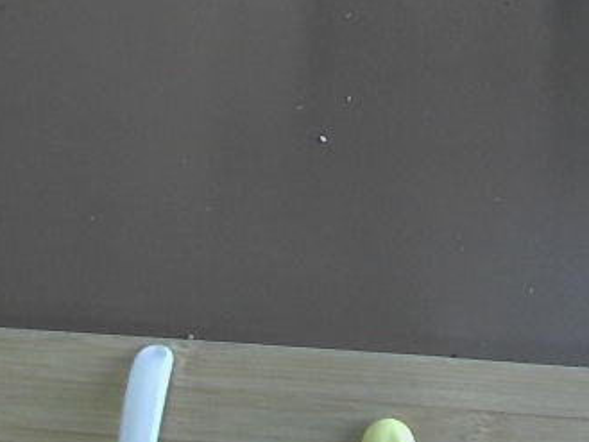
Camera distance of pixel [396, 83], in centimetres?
39.6 cm
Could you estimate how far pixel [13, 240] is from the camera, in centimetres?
41.2 cm
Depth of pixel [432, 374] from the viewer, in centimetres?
36.1 cm
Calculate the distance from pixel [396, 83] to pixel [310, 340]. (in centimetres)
12.9 cm
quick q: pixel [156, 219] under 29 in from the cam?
yes
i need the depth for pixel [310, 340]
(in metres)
0.387 m
